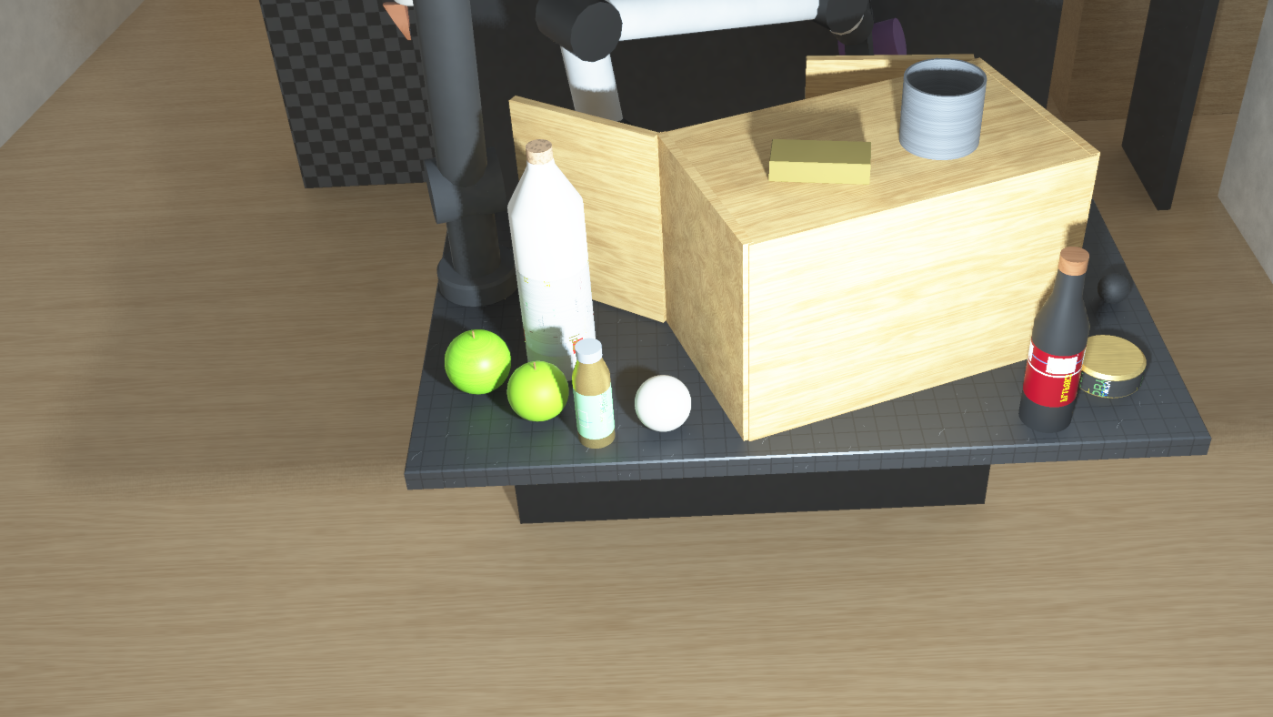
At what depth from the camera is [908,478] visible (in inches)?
107.12

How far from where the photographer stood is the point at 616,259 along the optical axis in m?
1.745

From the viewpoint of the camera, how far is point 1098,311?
1741 mm

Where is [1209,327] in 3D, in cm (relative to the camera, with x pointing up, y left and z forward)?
(7.3, -133.9, 316.8)

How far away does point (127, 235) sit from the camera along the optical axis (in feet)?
12.190

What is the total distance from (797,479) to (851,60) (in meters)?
1.183

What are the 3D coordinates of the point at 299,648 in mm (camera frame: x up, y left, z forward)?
(-549, 639, 2573)

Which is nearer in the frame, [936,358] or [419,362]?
[936,358]

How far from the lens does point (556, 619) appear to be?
8.515ft

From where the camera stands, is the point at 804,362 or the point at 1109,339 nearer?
the point at 804,362

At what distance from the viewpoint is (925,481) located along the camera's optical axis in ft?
8.949

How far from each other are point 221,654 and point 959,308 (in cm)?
165.0

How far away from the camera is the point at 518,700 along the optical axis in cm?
245.5

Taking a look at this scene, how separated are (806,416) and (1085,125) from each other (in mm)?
2652

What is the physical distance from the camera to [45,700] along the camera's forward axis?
8.236 feet

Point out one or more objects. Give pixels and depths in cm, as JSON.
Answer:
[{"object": "ball", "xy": [663, 403], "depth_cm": 156.4}, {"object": "can", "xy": [1111, 367], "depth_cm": 160.3}]

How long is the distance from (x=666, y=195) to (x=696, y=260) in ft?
0.327
